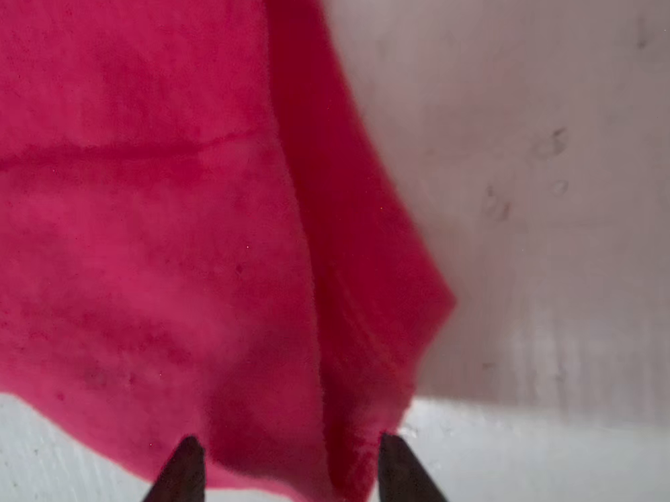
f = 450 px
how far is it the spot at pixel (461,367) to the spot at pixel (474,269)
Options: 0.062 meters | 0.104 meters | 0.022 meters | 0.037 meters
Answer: 0.022 meters
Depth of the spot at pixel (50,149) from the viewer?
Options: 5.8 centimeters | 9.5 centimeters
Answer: 9.5 centimeters
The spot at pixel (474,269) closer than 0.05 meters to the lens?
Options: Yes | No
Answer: No
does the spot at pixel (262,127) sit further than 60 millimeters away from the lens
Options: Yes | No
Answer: Yes
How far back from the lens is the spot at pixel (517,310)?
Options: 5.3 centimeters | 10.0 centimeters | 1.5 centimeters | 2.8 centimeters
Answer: 10.0 centimeters
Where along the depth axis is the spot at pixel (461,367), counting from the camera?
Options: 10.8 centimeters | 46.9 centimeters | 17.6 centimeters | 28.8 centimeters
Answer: 10.8 centimeters
